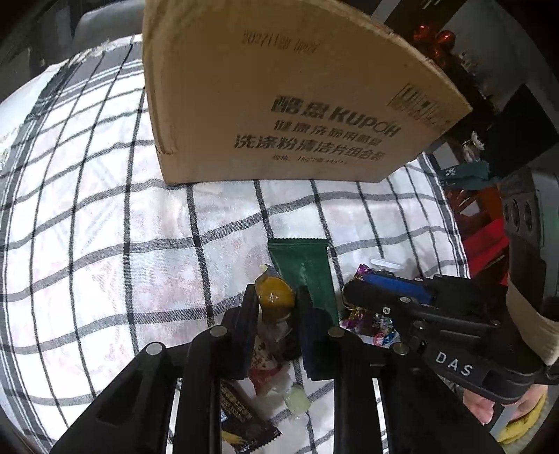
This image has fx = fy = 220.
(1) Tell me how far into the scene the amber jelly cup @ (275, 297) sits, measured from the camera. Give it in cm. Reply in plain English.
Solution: Estimated at 11.2 cm.
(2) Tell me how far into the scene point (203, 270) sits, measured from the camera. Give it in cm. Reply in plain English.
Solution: Estimated at 14.9 cm.
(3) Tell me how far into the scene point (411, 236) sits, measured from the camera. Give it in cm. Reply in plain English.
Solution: Estimated at 22.8 cm.
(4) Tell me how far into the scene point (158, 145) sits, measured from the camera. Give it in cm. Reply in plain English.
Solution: Estimated at 11.1 cm.
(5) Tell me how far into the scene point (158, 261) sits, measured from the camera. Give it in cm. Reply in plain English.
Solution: Estimated at 14.0 cm.
